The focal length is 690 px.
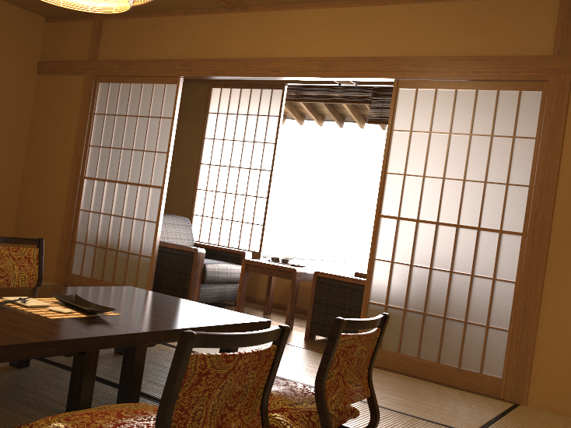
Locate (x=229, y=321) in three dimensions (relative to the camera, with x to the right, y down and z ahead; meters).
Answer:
(-0.27, 0.52, 3.33)

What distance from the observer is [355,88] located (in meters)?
6.82

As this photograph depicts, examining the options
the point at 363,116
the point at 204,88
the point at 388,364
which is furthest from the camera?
the point at 363,116

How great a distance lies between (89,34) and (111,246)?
3.41 meters

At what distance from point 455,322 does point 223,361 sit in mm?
5362

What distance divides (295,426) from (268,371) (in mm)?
533

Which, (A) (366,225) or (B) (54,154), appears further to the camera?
(A) (366,225)

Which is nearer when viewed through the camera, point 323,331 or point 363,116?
point 323,331

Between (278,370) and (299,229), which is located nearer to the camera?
(278,370)

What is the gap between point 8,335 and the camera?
230 cm

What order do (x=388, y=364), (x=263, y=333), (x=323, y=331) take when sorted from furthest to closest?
(x=323, y=331)
(x=388, y=364)
(x=263, y=333)

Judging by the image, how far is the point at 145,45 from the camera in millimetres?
5913

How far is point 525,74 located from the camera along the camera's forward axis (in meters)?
4.30

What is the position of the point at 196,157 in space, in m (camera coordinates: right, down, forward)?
(-1.00, -0.63, 7.67)

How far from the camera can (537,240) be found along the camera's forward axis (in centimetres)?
419

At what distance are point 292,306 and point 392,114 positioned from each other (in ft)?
5.94

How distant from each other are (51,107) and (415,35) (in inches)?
141

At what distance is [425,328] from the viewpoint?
278 inches

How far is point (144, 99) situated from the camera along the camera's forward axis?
974cm

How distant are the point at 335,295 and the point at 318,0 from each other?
85.8 inches

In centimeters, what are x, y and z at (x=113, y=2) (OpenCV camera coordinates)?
(-80, -99, 318)

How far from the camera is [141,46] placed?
5.94 m

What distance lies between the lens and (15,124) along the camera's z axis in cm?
646
